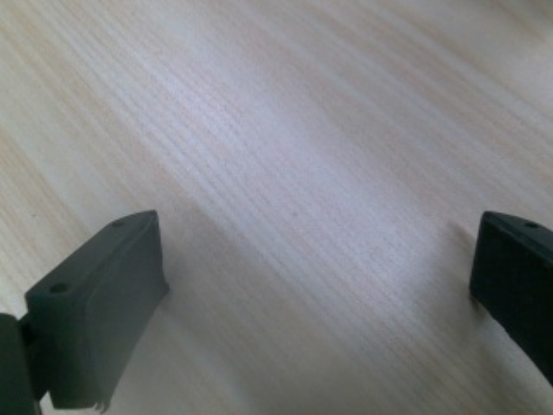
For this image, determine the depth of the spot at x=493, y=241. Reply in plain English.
8.0 cm or so.
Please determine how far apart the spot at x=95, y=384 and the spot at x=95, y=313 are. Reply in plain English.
1.2 cm
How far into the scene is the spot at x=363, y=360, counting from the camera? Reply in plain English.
I'd estimate 9.6 cm.
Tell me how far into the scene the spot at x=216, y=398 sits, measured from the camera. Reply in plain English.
9.5 cm.
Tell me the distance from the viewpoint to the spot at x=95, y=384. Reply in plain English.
6.3 cm from the camera.
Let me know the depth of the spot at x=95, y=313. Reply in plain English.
That's 6.3 cm.
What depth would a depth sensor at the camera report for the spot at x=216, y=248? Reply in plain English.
I'd say 10.5 cm.
